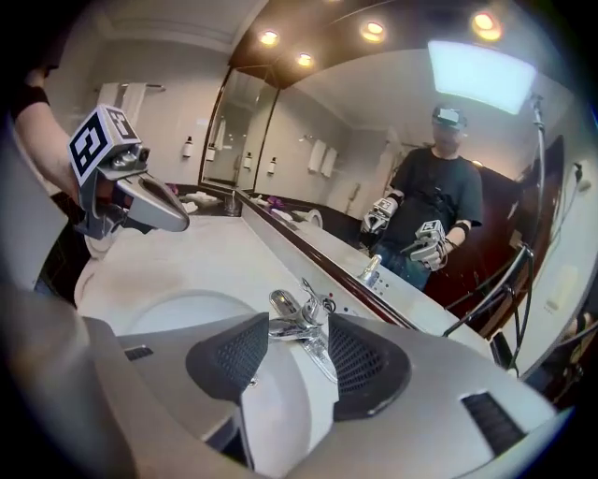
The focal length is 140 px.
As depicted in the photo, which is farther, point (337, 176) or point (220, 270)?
point (337, 176)

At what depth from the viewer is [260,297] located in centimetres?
34.2

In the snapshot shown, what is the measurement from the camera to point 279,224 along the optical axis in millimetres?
517

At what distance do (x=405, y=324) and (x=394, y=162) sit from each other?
2229mm

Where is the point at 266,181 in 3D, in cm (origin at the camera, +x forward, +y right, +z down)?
(139.8, -35.6, -63.4)

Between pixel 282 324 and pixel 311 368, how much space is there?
116 mm

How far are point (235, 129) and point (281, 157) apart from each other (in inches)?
20.99

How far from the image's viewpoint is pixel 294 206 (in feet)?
5.560

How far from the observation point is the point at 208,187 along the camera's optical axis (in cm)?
97.0

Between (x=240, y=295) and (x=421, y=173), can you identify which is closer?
(x=240, y=295)

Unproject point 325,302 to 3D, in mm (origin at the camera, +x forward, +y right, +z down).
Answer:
(240, 45, 108)

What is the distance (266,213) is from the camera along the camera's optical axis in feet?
1.945

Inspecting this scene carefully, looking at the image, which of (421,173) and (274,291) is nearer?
(274,291)

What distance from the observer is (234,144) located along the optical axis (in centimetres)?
109.9

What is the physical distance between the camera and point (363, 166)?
158.1 cm

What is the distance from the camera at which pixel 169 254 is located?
0.358 meters

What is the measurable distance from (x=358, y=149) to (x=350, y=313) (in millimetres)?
2008
